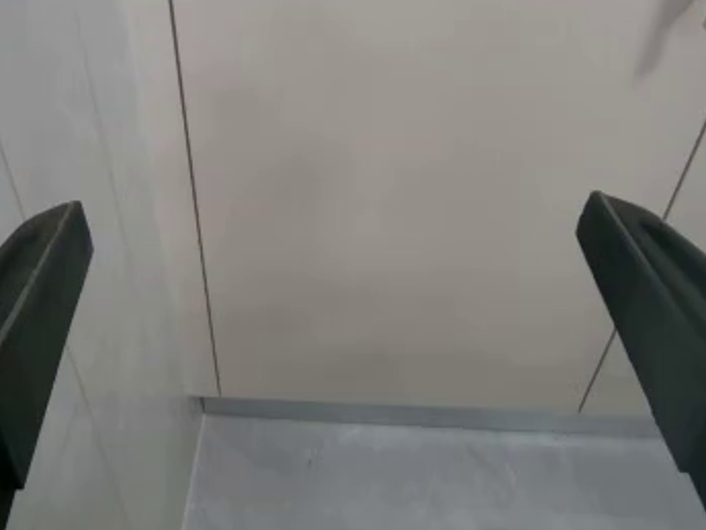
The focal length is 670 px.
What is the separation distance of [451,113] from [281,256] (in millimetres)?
201

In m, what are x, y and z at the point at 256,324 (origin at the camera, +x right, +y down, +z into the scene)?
(-0.099, 0.060, 0.673)

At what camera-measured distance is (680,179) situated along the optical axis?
0.571 metres

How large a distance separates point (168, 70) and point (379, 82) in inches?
6.26

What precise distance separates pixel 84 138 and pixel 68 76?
4.0cm

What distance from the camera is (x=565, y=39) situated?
48.8cm

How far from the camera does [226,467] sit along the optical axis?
79.8 centimetres

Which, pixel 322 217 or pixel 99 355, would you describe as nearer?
pixel 99 355

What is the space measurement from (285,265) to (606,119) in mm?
296

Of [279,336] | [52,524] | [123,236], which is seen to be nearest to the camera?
[52,524]

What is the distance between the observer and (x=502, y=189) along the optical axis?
573mm

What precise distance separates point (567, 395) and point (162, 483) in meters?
0.445

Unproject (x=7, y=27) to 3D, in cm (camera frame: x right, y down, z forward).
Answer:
(-15.0, -10.3, 27.2)

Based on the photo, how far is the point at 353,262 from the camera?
2.041 ft

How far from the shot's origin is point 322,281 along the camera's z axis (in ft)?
2.089

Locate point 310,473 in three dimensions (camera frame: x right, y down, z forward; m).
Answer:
(-0.054, 0.251, 0.806)

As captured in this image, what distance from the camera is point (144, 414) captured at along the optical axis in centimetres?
54.5

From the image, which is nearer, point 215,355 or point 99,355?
point 99,355

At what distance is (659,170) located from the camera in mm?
566

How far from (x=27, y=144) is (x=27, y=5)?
2.54 inches

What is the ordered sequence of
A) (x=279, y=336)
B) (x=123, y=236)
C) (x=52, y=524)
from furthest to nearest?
(x=279, y=336) > (x=123, y=236) > (x=52, y=524)

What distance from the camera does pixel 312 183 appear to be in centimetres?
56.2

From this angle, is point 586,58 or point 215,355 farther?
point 215,355
